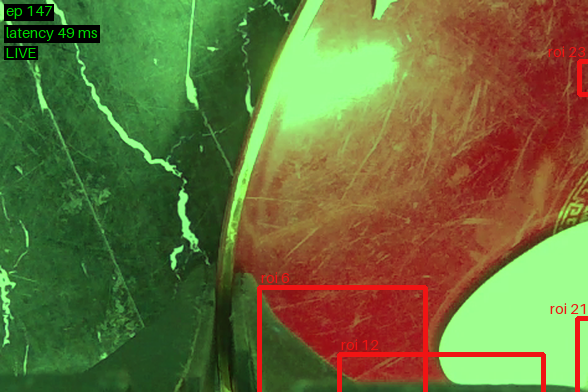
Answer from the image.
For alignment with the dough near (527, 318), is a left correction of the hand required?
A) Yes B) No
B
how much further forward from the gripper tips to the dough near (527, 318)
0.9 centimeters
